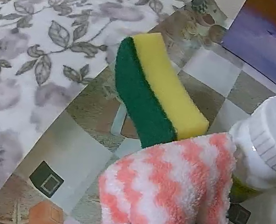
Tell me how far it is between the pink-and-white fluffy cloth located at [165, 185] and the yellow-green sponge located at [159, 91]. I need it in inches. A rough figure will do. 3 inches
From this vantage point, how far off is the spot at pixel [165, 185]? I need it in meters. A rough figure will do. 0.11 meters
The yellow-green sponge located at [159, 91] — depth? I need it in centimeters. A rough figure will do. 17 centimeters
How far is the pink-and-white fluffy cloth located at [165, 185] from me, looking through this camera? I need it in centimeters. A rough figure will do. 11 centimeters
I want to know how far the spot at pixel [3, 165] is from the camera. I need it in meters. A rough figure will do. 0.20 meters
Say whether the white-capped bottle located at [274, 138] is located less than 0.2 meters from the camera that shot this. yes
